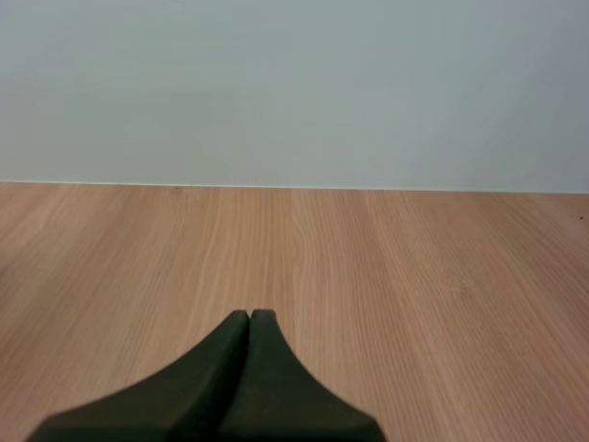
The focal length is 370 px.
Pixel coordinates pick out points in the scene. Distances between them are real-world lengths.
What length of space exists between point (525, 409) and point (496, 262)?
0.478 feet

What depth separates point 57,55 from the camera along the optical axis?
34.6 cm

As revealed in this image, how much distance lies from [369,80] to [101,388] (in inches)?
13.55

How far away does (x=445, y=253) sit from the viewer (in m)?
0.348

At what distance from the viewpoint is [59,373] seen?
233 millimetres

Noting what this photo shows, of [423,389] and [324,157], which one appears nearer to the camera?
[423,389]

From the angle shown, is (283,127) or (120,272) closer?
(120,272)

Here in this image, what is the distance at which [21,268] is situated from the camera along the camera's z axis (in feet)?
1.013

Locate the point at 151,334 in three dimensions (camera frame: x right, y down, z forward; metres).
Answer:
(-0.102, 0.081, 0.261)

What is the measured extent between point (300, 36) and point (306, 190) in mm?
162

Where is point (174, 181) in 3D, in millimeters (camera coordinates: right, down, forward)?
(-139, -45, 426)

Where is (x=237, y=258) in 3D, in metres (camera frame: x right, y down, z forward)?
(-0.051, 0.033, 0.332)

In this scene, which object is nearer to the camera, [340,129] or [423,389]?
[423,389]

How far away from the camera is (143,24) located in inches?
13.12

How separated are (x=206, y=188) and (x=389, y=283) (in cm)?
23.3

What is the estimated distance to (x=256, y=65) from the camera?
0.357 metres

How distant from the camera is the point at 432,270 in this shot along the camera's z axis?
329mm

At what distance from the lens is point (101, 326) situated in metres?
0.265

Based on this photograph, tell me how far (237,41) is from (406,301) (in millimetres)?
277

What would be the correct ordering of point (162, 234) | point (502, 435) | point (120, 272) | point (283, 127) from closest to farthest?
point (502, 435) < point (120, 272) < point (162, 234) < point (283, 127)

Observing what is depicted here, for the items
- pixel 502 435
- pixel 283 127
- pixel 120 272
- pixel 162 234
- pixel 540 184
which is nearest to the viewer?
pixel 502 435

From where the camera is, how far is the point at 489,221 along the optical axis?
1.294 ft

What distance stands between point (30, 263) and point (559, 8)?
528 mm
